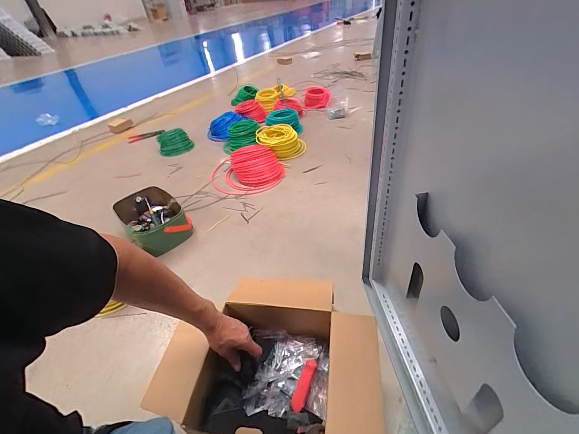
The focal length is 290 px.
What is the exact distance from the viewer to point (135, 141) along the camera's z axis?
1.897m

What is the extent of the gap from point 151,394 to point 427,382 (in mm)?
503

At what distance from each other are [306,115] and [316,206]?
3.047 ft

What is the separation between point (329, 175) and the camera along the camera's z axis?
142.5 cm

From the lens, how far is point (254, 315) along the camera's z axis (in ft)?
2.376

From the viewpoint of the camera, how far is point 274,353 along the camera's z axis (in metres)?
0.721

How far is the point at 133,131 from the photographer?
2.016 meters

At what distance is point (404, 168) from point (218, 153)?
144.0 cm

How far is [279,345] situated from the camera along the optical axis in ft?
2.437

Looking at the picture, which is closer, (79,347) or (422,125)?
(422,125)

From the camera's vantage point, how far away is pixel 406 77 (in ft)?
1.272

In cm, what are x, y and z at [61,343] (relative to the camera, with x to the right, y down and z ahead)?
(-67.8, 37.8, 86.1)

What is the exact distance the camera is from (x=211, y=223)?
4.041ft

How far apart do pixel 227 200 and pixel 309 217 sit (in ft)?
1.279

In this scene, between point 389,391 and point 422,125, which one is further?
point 389,391

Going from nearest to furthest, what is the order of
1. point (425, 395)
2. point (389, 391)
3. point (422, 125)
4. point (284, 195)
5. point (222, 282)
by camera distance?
point (422, 125) → point (425, 395) → point (389, 391) → point (222, 282) → point (284, 195)

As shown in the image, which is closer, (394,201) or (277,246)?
(394,201)

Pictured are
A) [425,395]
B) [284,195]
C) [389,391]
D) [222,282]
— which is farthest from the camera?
[284,195]

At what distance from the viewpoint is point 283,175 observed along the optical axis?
1.462 metres

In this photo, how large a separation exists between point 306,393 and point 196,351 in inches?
10.54

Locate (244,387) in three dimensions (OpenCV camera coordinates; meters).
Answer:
(-0.102, 0.386, 0.654)

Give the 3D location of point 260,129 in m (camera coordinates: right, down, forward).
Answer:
(-0.158, -0.480, 1.587)

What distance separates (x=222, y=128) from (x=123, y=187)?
0.685 m
